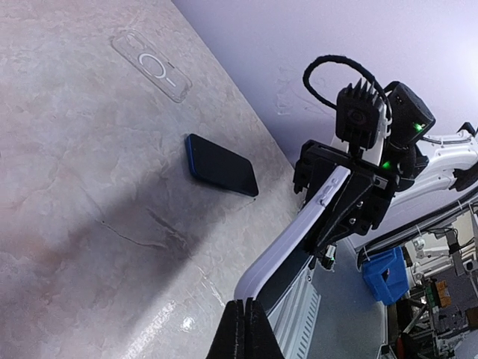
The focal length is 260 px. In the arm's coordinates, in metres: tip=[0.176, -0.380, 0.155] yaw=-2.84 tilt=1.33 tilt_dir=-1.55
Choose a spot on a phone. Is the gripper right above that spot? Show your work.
Phone: at (214, 164)
Spot straight below the gripper: (105, 332)
Offset right in the picture ~ 0.092 m
Offset up in the picture ~ 0.246 m
Picture right, in the arm's axes = (cos(yaw), sin(yaw)) = (cos(-2.84), sin(-2.84)) = (-0.955, -0.297)
Picture up, in the arm's axes = (-sin(yaw), cos(yaw)) = (0.297, -0.955)
Move = offset right * picture right + offset up * picture up = 0.092 * (-0.955, -0.297) + 0.246 * (0.297, -0.955) = (-0.015, -0.262) m
New position = tip + move = (0.176, -0.380) + (-0.015, -0.262) = (0.161, -0.642) m
Distance to move = sqrt((-0.015)**2 + (-0.262)**2) = 0.262 m
Lined up (within 0.02 m)? 0.262 >= 0.02, so no
